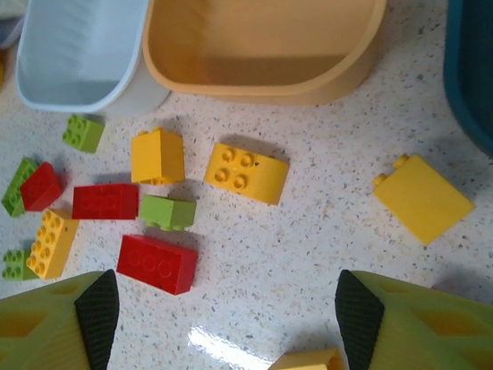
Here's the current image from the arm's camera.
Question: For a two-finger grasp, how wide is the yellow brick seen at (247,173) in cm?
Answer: 3.0 centimetres

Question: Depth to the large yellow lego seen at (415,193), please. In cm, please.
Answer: 18.5 centimetres

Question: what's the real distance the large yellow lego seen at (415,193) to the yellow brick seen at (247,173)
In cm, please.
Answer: 10.7 centimetres

